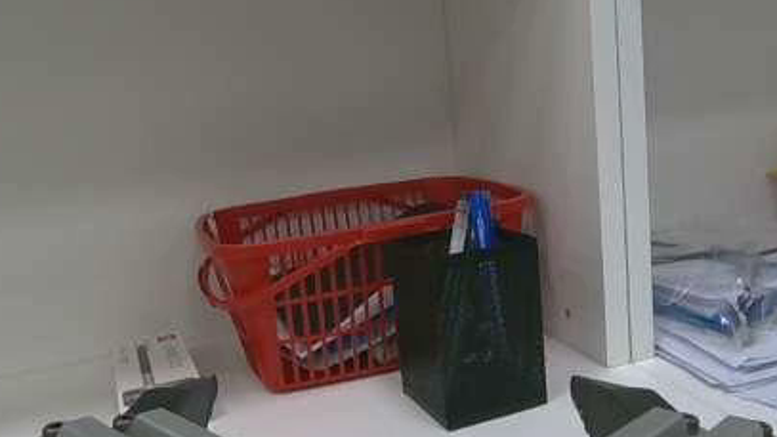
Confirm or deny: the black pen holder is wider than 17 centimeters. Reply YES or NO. NO.
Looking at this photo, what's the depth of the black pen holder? Estimated at 44.9 centimeters.
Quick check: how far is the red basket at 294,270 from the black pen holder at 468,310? My estimate is 12.2 centimeters.
